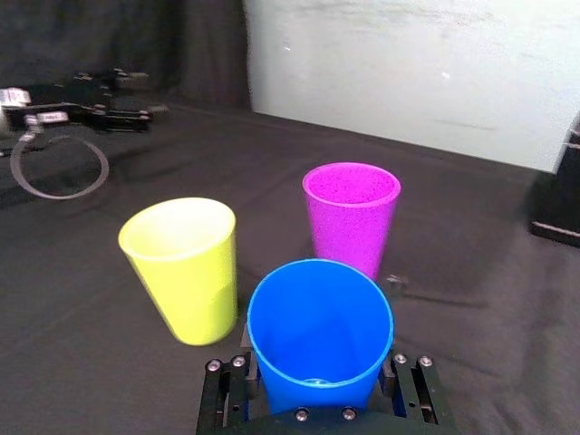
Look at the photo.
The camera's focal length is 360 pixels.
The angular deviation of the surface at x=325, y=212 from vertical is 9 degrees.
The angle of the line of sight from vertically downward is 57 degrees.
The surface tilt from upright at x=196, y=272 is 7 degrees.
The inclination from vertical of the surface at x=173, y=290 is 9 degrees.
